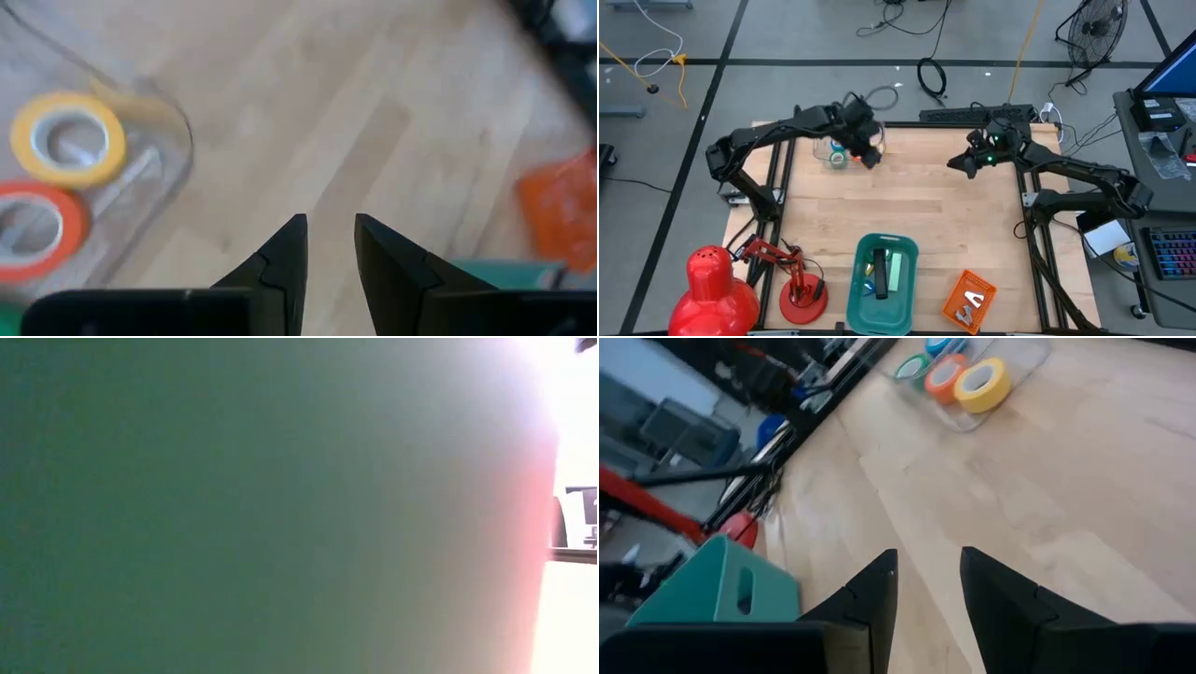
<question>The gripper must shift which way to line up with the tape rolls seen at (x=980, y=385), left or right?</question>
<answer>right</answer>
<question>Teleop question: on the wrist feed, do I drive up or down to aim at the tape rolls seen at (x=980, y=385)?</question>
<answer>up</answer>
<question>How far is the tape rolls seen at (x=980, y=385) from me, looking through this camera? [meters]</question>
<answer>0.351 m</answer>
